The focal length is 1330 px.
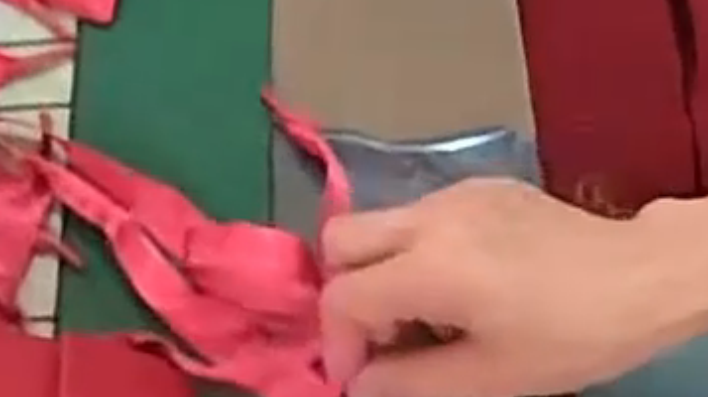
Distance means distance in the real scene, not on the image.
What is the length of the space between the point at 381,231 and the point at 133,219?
10.7cm

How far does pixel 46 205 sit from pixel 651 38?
49.5cm

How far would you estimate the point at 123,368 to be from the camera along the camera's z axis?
1.557 ft

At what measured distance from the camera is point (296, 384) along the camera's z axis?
19.52 inches

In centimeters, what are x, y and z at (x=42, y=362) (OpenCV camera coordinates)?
(-10.5, 5.5, 45.6)

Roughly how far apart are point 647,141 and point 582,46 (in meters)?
0.081

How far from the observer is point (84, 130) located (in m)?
0.554

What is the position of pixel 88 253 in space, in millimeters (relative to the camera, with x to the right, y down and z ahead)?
(-103, 21, 525)

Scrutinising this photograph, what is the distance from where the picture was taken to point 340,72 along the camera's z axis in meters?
0.566

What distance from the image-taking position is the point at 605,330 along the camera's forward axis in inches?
17.39

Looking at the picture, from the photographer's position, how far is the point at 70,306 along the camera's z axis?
1.703ft

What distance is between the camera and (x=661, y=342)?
1.456ft

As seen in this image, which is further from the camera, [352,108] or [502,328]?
[352,108]

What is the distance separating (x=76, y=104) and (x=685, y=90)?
1.593ft

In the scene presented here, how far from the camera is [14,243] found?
1.742 feet

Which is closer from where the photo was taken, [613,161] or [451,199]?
[451,199]

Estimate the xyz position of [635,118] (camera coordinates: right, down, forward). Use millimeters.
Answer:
(194, -55, 902)

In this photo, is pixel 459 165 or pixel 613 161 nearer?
pixel 459 165

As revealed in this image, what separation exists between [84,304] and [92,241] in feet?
0.083

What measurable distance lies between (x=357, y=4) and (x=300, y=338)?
15.6cm

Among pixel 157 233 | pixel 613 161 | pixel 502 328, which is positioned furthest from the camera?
pixel 613 161

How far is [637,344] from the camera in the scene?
0.443 metres

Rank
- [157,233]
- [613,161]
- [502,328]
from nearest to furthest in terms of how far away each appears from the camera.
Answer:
[502,328]
[157,233]
[613,161]
